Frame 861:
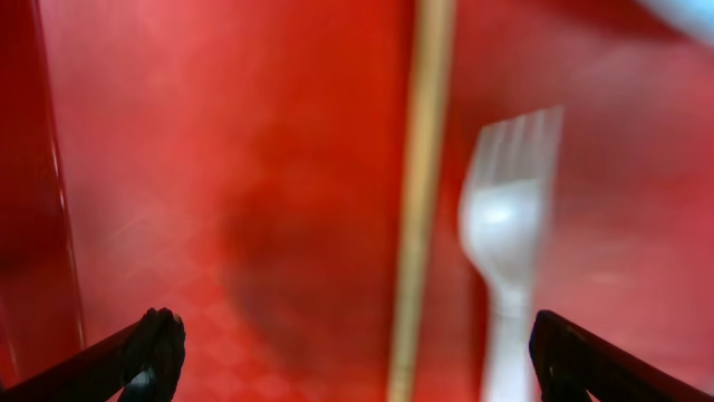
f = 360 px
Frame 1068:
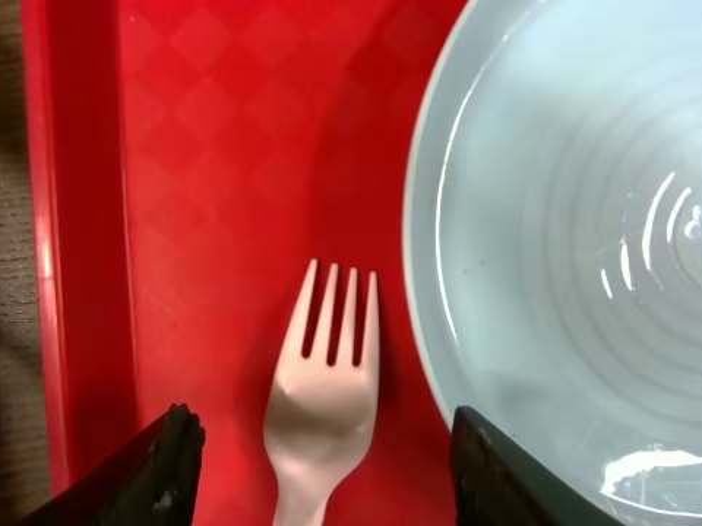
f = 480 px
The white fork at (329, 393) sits 115 mm from the camera.
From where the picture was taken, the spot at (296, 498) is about 116 mm away.
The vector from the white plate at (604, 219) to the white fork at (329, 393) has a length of 85 mm.
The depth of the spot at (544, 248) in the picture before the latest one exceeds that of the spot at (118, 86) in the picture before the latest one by 36 mm.
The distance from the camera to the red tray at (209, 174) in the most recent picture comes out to 119 mm.
